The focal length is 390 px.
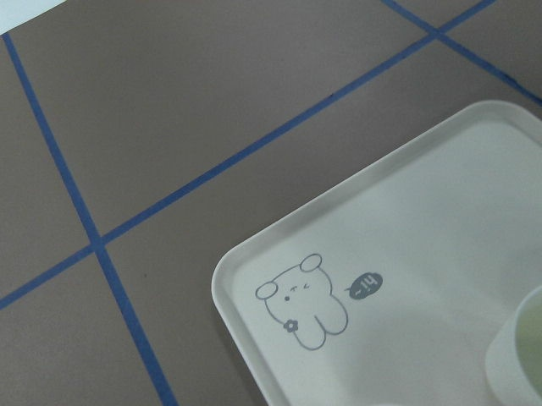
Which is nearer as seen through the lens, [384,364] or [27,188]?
[384,364]

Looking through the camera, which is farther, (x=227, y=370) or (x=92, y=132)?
(x=92, y=132)

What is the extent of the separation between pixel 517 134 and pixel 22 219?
0.466m

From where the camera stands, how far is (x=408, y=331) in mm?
281

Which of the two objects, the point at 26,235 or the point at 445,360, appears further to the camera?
the point at 26,235

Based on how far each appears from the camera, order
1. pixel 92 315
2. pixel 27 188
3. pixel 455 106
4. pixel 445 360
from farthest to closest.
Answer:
pixel 27 188 → pixel 455 106 → pixel 92 315 → pixel 445 360

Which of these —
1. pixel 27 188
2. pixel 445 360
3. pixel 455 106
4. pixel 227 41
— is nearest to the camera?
pixel 445 360

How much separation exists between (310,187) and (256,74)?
156 mm

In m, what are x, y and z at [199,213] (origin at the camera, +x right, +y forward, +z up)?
(-0.065, 0.358, -0.007)

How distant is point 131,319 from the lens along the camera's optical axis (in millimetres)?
321

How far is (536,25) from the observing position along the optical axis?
39.5 cm

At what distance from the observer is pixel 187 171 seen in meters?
0.382

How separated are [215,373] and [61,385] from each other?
4.88 inches

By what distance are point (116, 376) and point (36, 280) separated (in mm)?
124

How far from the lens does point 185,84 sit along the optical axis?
0.438 meters

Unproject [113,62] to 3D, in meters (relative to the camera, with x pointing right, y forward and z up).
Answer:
(-0.191, 0.476, 0.174)

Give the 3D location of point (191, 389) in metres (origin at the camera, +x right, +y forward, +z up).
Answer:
(-0.058, 0.286, -0.134)

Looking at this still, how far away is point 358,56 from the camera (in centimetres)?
41.5

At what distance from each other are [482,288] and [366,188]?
0.383ft

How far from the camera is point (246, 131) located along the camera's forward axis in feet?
1.290

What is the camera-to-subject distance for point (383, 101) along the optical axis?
1.255 ft

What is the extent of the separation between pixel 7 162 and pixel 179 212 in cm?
22.1

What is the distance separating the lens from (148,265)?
342 mm
